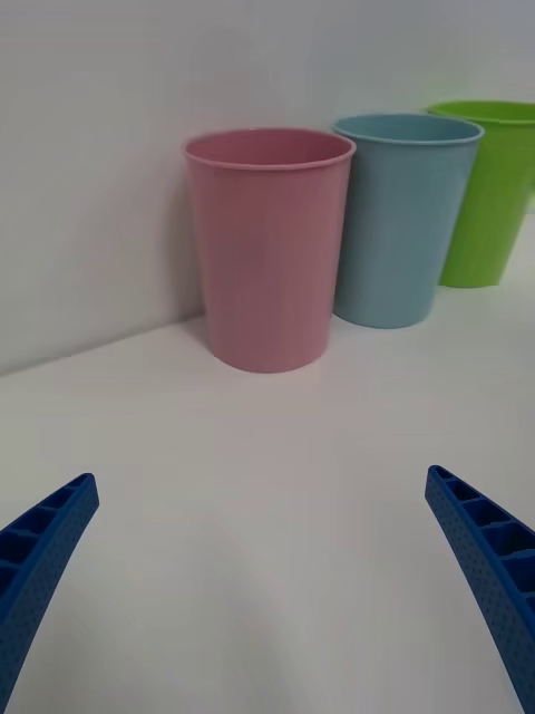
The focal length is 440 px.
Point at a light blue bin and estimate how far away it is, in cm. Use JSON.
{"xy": [406, 192], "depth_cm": 45.4}
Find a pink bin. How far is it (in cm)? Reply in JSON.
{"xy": [268, 227], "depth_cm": 38.7}
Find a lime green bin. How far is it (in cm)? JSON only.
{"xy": [501, 186], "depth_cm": 54.9}
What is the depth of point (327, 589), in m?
0.293
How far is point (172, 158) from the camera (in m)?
0.467
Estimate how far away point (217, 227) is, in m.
0.402
